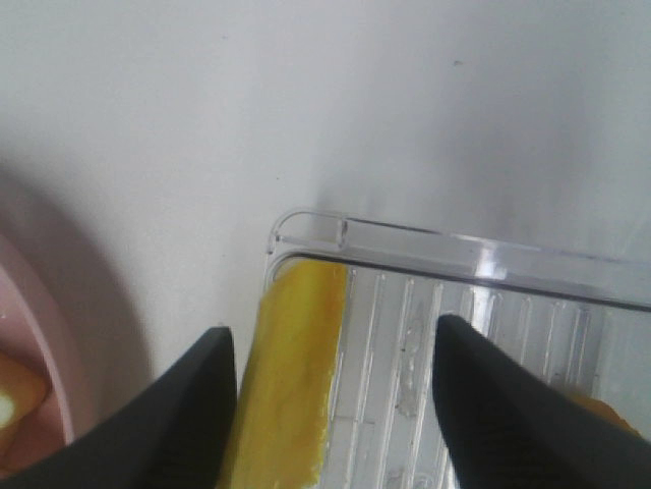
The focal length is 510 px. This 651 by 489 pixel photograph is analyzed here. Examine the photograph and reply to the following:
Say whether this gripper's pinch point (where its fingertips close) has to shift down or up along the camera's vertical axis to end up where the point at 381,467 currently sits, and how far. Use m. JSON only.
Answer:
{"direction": "down", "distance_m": 0.061}

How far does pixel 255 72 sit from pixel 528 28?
0.335ft

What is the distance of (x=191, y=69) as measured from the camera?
0.617 feet

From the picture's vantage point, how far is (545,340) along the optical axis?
195 millimetres

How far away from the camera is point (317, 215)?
190 millimetres

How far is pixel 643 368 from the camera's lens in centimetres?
19.6

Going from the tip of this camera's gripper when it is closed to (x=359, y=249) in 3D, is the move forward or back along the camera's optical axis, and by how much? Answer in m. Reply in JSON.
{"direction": "forward", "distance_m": 0.071}

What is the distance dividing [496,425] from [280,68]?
14.6cm

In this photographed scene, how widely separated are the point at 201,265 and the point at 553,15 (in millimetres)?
160

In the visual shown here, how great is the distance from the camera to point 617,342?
0.195 metres

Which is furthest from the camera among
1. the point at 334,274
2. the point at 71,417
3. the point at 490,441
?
the point at 334,274

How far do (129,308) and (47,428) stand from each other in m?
0.049

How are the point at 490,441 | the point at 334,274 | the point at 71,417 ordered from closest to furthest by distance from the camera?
the point at 490,441 → the point at 71,417 → the point at 334,274

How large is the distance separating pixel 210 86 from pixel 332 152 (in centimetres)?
5.1

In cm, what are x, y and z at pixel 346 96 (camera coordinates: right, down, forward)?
(0.8, -4.8, 18.9)

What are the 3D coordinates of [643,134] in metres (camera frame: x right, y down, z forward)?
(0.119, -0.034, 0.192)

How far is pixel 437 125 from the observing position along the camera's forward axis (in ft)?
0.625

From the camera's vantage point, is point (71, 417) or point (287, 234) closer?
point (71, 417)

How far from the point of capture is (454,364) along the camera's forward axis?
0.339 feet

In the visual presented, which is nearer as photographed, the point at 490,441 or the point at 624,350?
the point at 490,441

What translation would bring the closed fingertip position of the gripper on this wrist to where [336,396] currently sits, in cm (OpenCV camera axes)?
(0.4, 3.4, 7.4)

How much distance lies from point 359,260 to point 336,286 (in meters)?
0.015

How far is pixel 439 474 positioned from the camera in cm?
19.7

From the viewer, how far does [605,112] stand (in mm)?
191

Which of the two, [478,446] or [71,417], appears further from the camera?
[71,417]

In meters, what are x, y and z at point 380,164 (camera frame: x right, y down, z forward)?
(0.021, -0.023, 0.191)

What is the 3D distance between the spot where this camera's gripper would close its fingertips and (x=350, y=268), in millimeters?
73
